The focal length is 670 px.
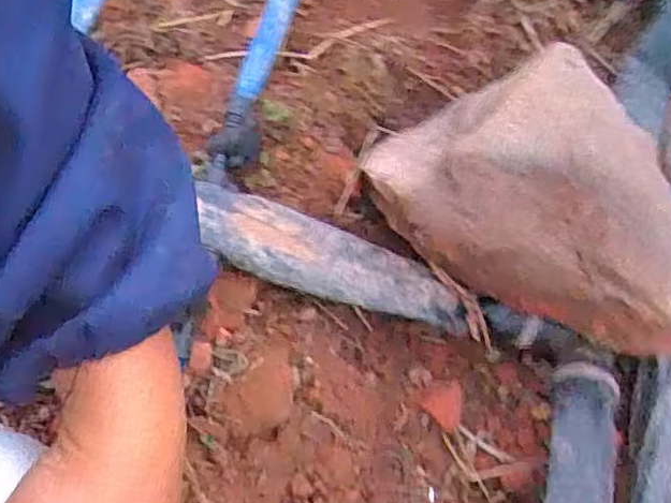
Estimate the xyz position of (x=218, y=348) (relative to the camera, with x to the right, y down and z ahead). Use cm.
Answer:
(-8.9, 7.4, 50.8)

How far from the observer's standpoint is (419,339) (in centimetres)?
65.1

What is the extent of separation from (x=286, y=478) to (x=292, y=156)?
273 mm

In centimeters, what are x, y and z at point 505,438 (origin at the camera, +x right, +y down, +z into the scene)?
(15.5, 17.1, 62.0)

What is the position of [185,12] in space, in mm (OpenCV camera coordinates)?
(-142, -226, 624)

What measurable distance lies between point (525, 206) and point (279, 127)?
222mm

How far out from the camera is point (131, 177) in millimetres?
245

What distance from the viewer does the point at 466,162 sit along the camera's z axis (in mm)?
609

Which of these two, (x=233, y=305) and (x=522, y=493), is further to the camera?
(x=522, y=493)

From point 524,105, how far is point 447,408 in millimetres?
301

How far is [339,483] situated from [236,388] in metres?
0.125

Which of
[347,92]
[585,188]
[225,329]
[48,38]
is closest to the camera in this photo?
[48,38]

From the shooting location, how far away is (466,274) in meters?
0.587

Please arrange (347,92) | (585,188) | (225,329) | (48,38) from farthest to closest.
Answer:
(347,92)
(585,188)
(225,329)
(48,38)

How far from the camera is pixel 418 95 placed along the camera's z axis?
2.346 feet

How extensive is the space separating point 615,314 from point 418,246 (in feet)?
0.563

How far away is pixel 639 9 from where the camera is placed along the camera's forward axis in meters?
0.890

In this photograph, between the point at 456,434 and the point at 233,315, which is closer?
the point at 233,315

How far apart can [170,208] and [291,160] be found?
351 mm

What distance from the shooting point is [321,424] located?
21.61 inches

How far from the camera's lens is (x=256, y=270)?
522 millimetres

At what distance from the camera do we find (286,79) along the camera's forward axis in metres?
0.628
